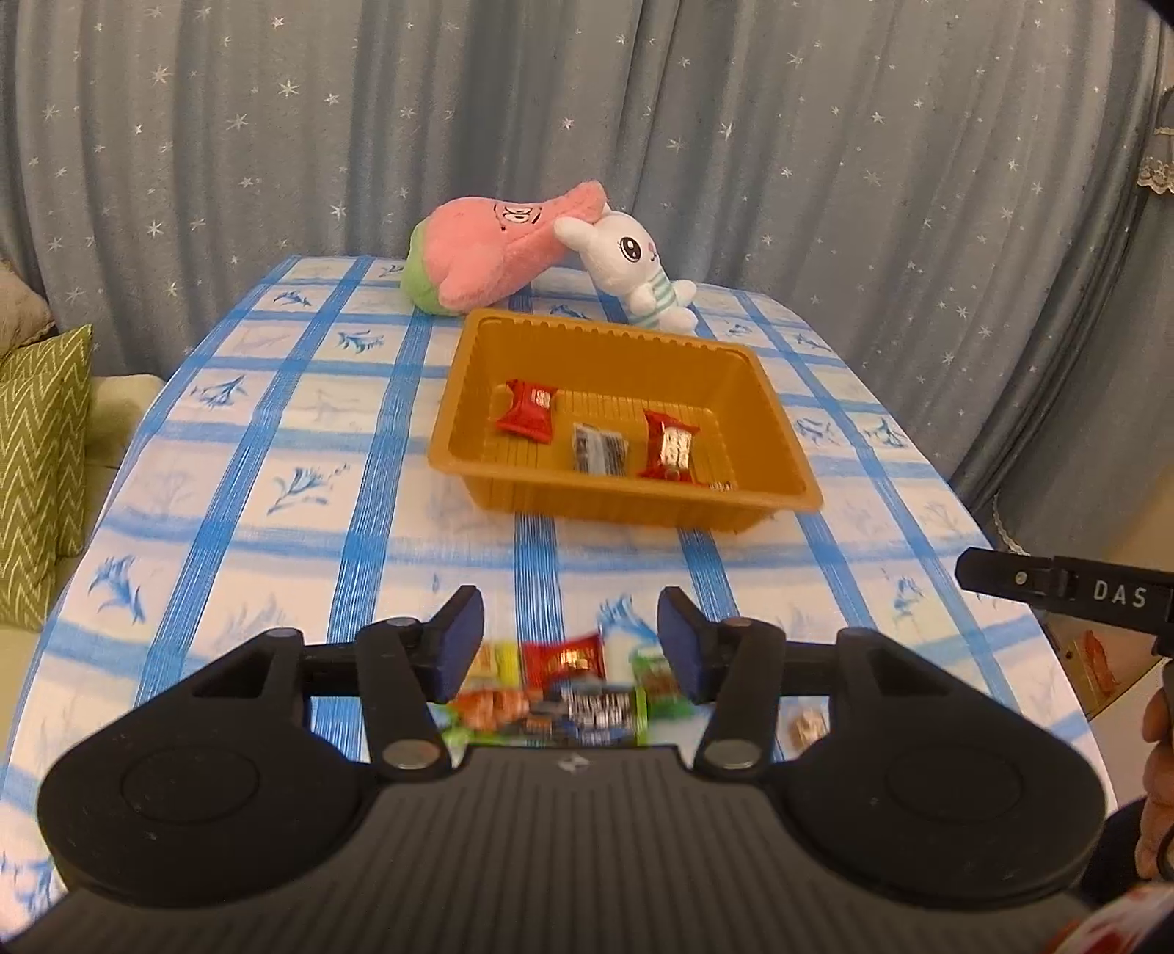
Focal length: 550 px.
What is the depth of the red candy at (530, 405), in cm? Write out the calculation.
Physical span ≈ 4.9 cm
Opposite edges: (522, 436), (536, 383)
Span in pixels = √((536 - 522)² + (436 - 383)²) = 55 px
Distance = focal length · physical span / span in pixels = 550 · 4.9 / 55 = 49.0 cm
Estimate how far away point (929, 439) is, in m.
1.152
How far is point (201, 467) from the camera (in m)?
0.371
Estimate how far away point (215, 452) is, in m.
0.385
